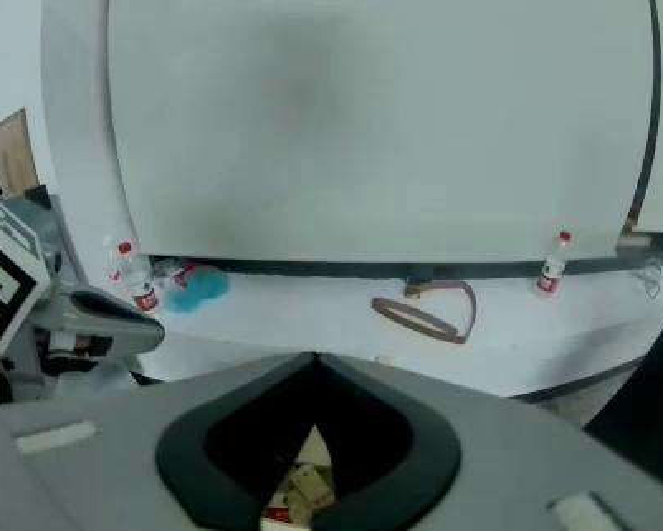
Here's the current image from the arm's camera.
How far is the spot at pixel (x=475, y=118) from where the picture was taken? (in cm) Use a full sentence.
The estimated depth of the spot at pixel (x=475, y=118) from the camera is 48.0 centimetres.
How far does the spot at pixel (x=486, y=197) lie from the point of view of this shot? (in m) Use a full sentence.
Seen from the camera, the spot at pixel (x=486, y=197) lies at a depth of 0.580 metres.
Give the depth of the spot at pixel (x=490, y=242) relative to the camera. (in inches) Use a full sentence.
Along the camera's viewing axis, the spot at pixel (x=490, y=242) is 25.5 inches out.
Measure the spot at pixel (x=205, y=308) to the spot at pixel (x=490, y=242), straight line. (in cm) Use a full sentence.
The straight-line distance between the spot at pixel (x=205, y=308) and the spot at pixel (x=490, y=242) is 84.3 centimetres.
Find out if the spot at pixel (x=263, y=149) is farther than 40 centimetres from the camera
Yes.
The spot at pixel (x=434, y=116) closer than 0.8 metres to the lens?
Yes.
